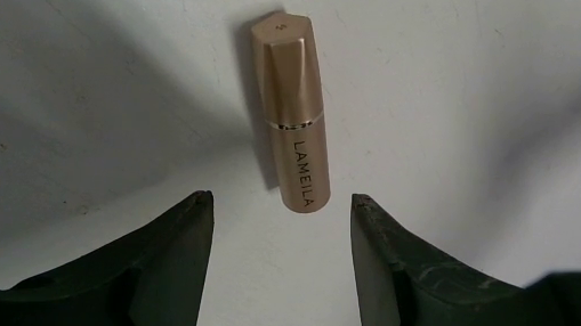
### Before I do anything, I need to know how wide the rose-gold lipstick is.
0.020 metres

